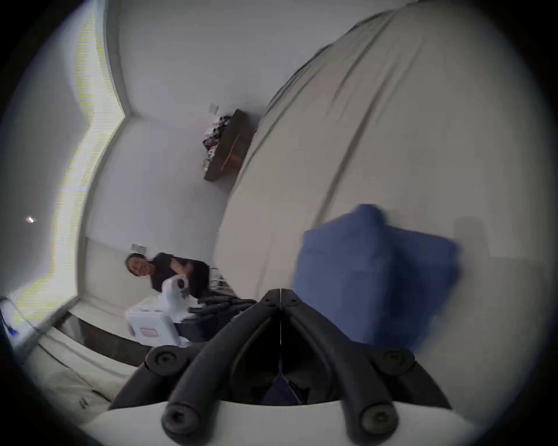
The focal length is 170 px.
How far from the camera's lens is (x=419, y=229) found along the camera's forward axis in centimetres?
15.1

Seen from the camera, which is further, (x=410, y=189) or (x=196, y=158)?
(x=196, y=158)

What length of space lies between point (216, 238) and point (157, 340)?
224.2 centimetres

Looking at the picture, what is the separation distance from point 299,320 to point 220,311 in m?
0.174

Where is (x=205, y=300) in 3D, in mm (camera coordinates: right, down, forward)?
(-122, 127, 236)

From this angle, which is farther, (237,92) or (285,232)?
(237,92)

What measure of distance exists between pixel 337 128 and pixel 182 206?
7.341 feet

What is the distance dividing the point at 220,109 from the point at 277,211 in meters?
1.735

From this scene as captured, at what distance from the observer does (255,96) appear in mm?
1270

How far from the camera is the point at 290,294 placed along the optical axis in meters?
0.098

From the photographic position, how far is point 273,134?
754 millimetres

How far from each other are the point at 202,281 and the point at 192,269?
0.133 m

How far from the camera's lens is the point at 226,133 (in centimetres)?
140.3

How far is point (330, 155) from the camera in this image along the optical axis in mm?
337

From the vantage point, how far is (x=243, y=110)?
1478 mm

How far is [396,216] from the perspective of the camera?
0.601 ft

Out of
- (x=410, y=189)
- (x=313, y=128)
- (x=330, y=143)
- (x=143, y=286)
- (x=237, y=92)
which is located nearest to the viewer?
(x=410, y=189)

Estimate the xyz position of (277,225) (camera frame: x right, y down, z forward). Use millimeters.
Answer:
(-2, 6, 439)

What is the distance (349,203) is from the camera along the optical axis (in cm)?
26.0

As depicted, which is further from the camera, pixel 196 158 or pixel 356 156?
pixel 196 158

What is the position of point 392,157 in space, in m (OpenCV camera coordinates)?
(0.178, -0.103, 0.205)

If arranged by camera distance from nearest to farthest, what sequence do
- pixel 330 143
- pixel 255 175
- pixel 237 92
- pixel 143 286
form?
pixel 330 143, pixel 255 175, pixel 237 92, pixel 143 286

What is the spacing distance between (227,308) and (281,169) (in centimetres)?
45.5
